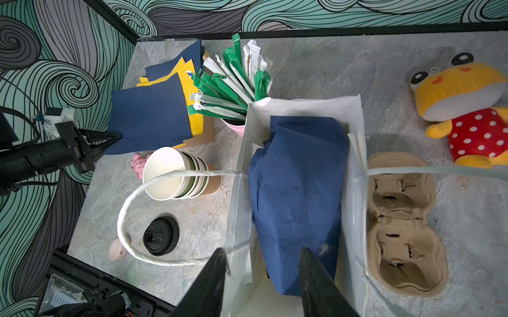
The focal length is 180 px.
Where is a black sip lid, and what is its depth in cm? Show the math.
Pixel: (161, 236)
Edges: (151, 221), (172, 249)
Apparent size = √((172 - 151)² + (249 - 221)²) = 35 px
Real size ≈ 8.8 cm
Distance = focal length × real size / apparent size = 180 × 8.8 / 35 = 45.3 cm
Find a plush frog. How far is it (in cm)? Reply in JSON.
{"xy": [461, 110], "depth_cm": 31.3}
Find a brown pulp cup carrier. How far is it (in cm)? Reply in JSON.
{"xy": [404, 225], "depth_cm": 30.3}
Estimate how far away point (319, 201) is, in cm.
19.1
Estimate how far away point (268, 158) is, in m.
0.181
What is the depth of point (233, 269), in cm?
18.0
